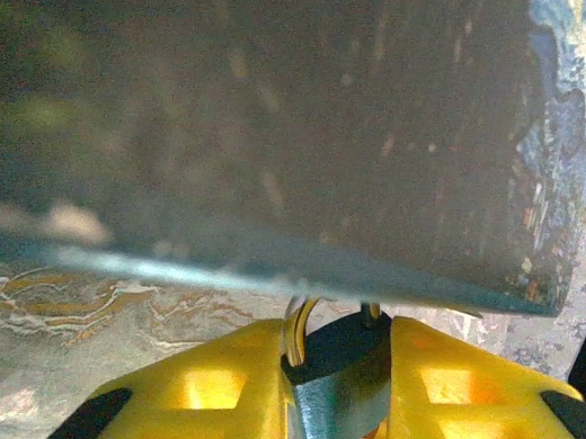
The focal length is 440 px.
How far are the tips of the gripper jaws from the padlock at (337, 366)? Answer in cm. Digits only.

1.0

